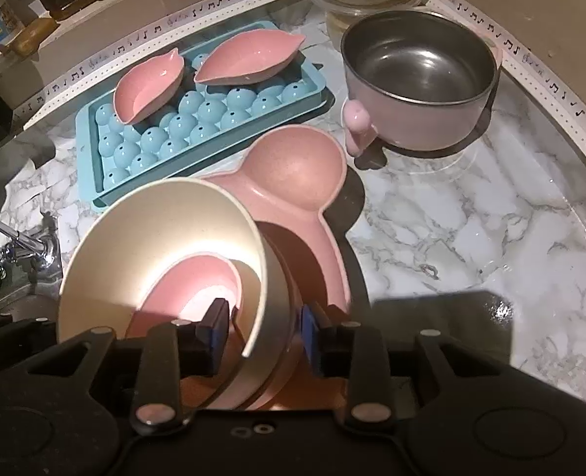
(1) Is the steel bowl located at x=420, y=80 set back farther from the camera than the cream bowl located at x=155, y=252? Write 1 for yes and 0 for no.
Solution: 1
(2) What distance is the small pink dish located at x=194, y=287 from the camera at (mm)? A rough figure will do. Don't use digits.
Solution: One hundred seventy-two millimetres.
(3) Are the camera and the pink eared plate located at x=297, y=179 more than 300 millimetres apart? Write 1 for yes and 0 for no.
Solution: 0
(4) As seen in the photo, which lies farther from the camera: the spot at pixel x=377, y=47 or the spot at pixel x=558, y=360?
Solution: The spot at pixel x=377, y=47.
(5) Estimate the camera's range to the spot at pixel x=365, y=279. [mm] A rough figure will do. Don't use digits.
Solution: Two hundred fifty-three millimetres.
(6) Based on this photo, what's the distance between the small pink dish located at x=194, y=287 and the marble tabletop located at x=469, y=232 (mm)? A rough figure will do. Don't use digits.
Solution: Two hundred one millimetres.
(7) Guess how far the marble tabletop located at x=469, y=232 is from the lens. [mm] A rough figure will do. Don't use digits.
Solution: Two hundred fifty-five millimetres.
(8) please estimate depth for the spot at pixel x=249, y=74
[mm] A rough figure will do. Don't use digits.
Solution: Two hundred eighty-nine millimetres.
